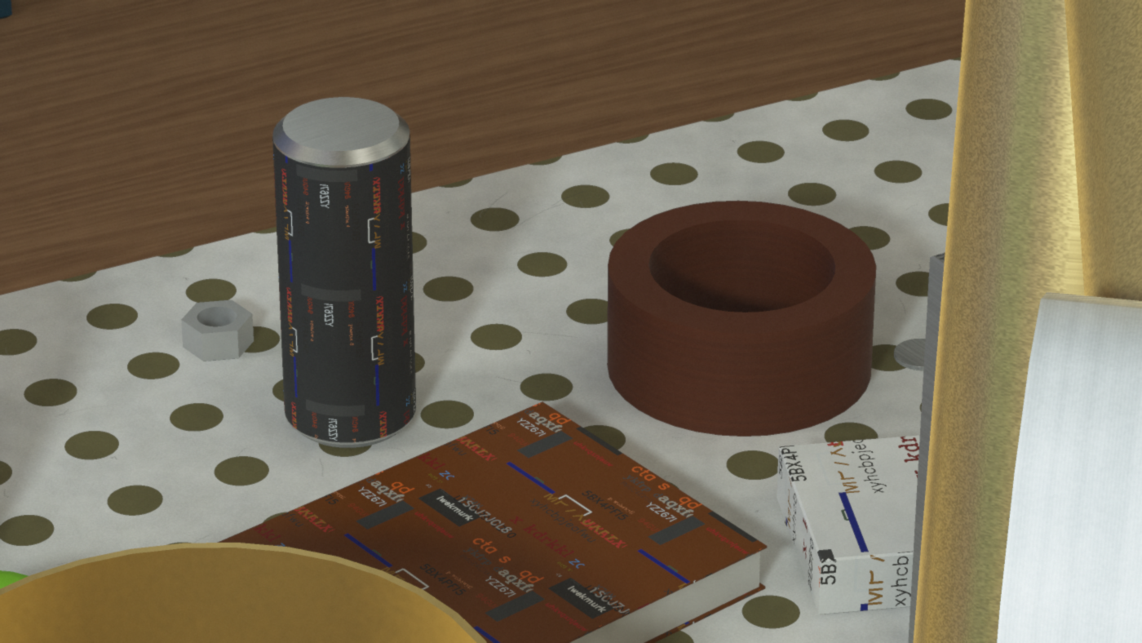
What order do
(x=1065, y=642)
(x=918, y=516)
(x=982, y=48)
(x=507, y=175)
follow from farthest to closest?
(x=507, y=175)
(x=918, y=516)
(x=982, y=48)
(x=1065, y=642)

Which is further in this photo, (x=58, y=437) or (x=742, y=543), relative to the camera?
(x=58, y=437)

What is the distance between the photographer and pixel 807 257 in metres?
1.58

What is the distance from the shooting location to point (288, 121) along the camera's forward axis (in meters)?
1.48

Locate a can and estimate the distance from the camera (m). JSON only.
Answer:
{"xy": [345, 271], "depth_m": 1.478}

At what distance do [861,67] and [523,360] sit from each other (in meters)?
1.95

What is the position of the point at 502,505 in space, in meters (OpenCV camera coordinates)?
(-0.026, 0.070, 1.453)

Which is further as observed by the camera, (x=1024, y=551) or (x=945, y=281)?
(x=945, y=281)

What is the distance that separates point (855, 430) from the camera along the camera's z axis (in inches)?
60.48

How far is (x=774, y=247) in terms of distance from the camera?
1.59 metres

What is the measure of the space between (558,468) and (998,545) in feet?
1.68

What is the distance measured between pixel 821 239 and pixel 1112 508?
3.033ft

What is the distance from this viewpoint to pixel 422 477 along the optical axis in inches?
57.87

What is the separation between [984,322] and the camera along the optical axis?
3.178 ft

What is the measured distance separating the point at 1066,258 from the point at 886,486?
0.51 meters

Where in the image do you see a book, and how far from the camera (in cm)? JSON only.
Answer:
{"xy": [535, 536], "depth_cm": 143.5}

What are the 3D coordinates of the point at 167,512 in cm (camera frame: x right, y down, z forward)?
(-15.7, 7.4, 148.4)

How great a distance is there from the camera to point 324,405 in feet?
4.96

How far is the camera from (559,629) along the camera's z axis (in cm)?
138.3
